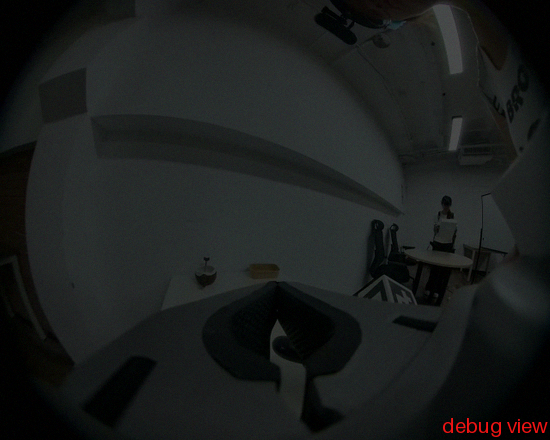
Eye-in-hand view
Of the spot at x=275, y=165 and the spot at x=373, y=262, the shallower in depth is the spot at x=275, y=165.
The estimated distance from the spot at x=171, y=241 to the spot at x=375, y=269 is two hundred seventy-five centimetres.
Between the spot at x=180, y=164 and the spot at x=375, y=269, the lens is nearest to the spot at x=180, y=164.
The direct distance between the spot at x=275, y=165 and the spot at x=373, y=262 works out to two hundred twenty-five centimetres.
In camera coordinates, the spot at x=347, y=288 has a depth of one hundred forty-nine centimetres.
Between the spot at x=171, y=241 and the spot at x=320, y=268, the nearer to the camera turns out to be the spot at x=171, y=241.
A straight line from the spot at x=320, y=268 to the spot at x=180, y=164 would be one hundred thirty-three centimetres long.
